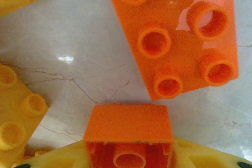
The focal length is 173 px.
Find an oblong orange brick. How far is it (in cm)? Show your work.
Pixel: (175, 31)
Endpoints: (126, 37), (235, 29)
Size in the image = √((235 - 126)² + (37 - 29)²) = 109 px
Physical size ≈ 3.2 cm
Depth = focal length × physical size / size in the image = 173 × 3.2 / 109 = 5.1 cm
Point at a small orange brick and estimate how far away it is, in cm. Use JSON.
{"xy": [128, 126], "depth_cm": 6.8}
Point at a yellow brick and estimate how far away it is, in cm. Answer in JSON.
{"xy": [13, 123], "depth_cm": 6.0}
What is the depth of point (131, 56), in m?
0.067
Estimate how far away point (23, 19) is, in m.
0.061
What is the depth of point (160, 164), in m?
0.077
